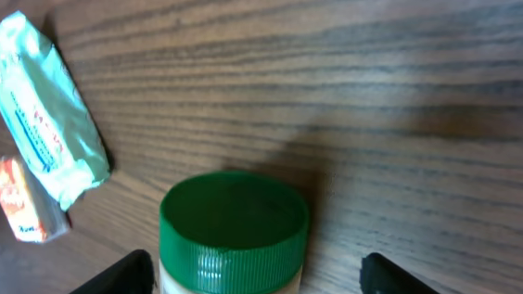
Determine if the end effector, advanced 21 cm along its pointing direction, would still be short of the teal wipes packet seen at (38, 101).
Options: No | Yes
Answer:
No
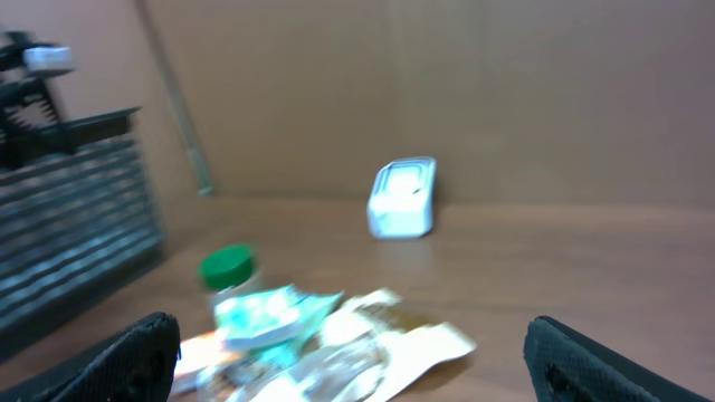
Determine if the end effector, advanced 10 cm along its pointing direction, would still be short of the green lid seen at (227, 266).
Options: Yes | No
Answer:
Yes
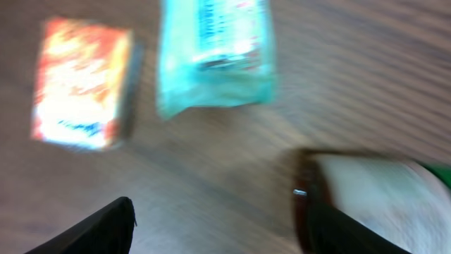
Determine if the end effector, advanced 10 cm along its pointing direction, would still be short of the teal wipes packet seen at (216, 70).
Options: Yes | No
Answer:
No
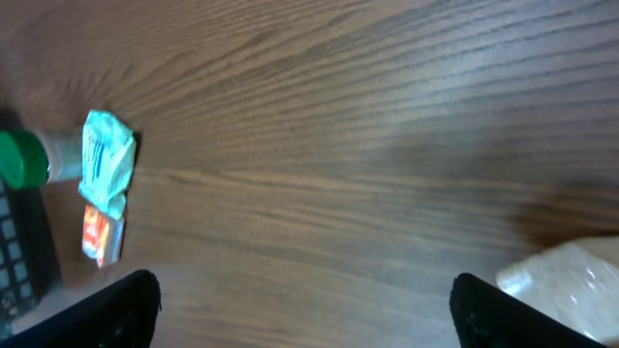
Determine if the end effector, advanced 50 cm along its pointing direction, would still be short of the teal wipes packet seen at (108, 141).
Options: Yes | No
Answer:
No
